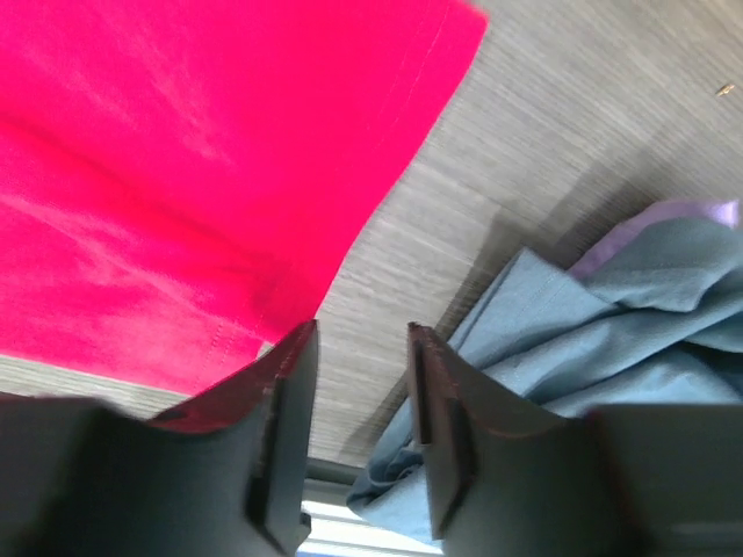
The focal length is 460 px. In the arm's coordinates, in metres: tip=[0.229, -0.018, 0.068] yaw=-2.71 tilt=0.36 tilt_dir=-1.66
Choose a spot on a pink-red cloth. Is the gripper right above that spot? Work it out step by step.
Pink-red cloth: at (202, 151)
Where the gripper would land: (342, 249)
Offset right in the picture ≈ -0.047 m
Offset up in the picture ≈ 0.049 m
Picture right, in the arm's axes = (cos(yaw), sin(yaw)) = (cos(-2.71), sin(-2.71)) = (-0.908, -0.418)
Picture up, in the arm's axes = (-sin(yaw), cos(yaw)) = (0.418, -0.908)
Move = offset right × picture right + offset up × picture up = -0.047 × (-0.908, -0.418) + 0.049 × (0.418, -0.908) = (0.063, -0.025) m
Goal = tip + move = (0.229, -0.018) + (0.063, -0.025) = (0.292, -0.043) m
Length of the move = √(0.063² + (-0.025)²) = 0.068 m
Lined up (within 0.02 m)? 0.068 ≥ 0.02, so no
